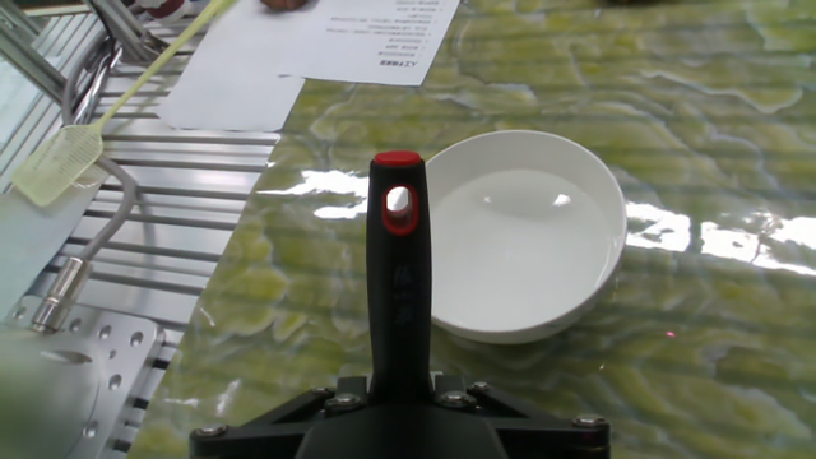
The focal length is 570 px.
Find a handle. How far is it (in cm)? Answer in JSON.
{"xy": [398, 228], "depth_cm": 16.6}
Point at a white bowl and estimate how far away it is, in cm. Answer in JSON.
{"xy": [528, 211], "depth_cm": 50.8}
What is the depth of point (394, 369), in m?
0.172
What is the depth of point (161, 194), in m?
0.708
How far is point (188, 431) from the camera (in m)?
0.528
